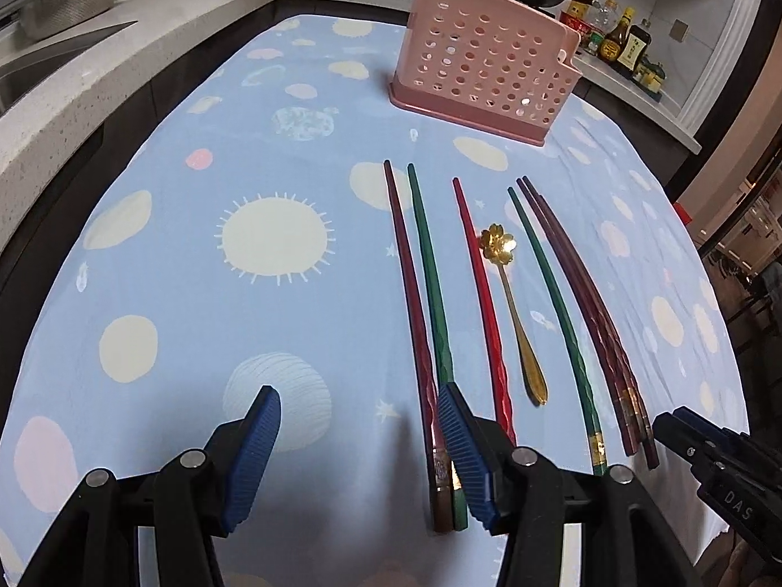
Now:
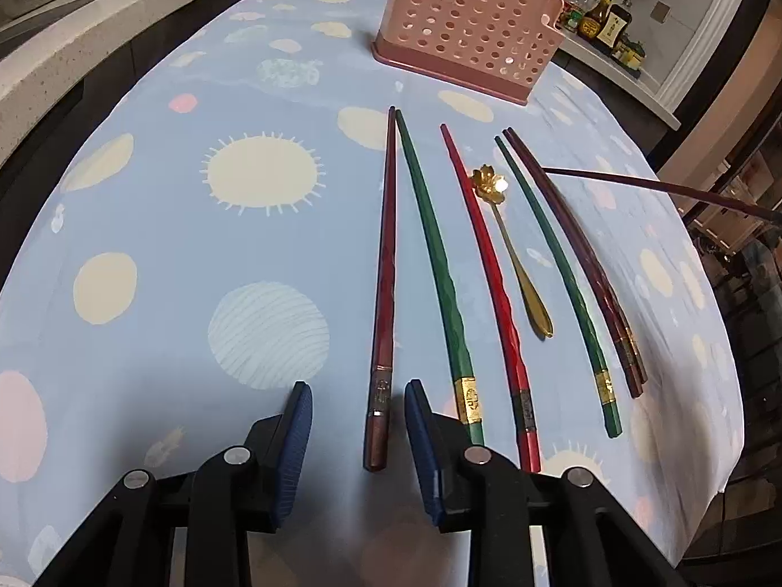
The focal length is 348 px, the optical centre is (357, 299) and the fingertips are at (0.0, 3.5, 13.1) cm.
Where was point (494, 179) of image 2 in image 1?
[502, 239]
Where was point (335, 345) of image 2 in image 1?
[337, 414]
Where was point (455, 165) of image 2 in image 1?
[464, 224]
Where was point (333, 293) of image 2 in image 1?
[338, 365]
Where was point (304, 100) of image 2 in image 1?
[317, 156]
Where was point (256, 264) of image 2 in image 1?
[267, 334]
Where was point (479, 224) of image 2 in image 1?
[483, 288]
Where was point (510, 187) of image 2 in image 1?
[518, 245]
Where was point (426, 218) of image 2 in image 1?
[430, 285]
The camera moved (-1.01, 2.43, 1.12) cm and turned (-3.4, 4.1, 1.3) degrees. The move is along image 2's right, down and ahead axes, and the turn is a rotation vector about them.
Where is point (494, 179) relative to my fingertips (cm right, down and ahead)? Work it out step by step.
In image 1: (502, 239)
Lens distortion: too large to triangulate
Estimated depth ≈ 20.5 cm
Right of the camera ≈ 8.9 cm
Down from the camera ≈ -7.8 cm
Offset = (right, down, depth) − fingertips = (8.9, -7.8, 20.5) − (0.0, 3.5, 13.1) = (8.9, -11.3, 7.4) cm
Between the fingers? no
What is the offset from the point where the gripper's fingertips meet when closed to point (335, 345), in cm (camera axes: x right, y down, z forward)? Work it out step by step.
In image 1: (337, 414)
Lens distortion: too large to triangulate
Estimated depth ≈ 13.8 cm
Right of the camera = (x − centre x) × depth ÷ focal length = (335 − 357) × 13.8 ÷ 348 = -0.9 cm
Down from the camera = (y − centre y) × depth ÷ focal length = (345 − 299) × 13.8 ÷ 348 = 1.8 cm
Offset = (right, down, depth) − fingertips = (-0.9, 1.8, 13.8) − (0.0, 3.5, 13.1) = (-0.9, -1.7, 0.7) cm
Between the fingers? maybe
